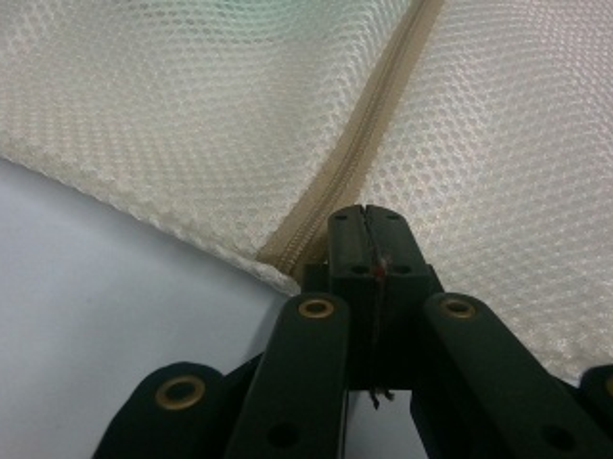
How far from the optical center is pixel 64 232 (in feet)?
0.40

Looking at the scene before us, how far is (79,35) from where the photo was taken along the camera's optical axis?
146 mm

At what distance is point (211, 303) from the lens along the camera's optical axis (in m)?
0.11

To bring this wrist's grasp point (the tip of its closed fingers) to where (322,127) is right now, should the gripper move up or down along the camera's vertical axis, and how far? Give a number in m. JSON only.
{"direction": "up", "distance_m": 0.033}

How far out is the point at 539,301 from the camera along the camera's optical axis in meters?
0.09

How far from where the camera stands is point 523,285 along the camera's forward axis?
95 mm

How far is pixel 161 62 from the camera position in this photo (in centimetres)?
14.4

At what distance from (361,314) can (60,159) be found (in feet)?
0.33

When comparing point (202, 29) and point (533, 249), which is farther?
point (202, 29)

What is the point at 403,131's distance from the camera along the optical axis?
128mm

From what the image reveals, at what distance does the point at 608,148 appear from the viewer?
0.429 ft

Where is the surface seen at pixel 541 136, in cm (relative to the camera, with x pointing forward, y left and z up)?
(13.1, -7.6, 3.0)

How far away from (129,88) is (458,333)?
130mm

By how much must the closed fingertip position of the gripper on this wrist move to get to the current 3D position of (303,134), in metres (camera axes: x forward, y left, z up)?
(0.016, 0.015, 0.031)

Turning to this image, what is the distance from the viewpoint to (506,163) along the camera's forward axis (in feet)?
0.41

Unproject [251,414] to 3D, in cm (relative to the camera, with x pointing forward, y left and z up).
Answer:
(5.0, 0.7, -2.2)

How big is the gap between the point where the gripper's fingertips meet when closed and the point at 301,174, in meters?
0.03

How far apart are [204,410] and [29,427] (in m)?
0.07

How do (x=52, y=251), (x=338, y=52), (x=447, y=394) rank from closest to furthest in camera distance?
1. (x=447, y=394)
2. (x=52, y=251)
3. (x=338, y=52)

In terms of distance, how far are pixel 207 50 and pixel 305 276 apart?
3.98 inches

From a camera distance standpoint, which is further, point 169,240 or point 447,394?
point 169,240

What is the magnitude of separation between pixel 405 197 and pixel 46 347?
3.80 inches

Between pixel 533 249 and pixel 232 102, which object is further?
pixel 232 102

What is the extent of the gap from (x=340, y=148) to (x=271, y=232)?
0.04 meters

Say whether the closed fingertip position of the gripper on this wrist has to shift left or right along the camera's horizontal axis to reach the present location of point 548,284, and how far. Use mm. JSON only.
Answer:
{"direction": "right", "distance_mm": 42}

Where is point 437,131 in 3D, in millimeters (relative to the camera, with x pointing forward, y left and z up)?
(127, -41, 31)

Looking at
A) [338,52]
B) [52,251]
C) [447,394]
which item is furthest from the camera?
[338,52]
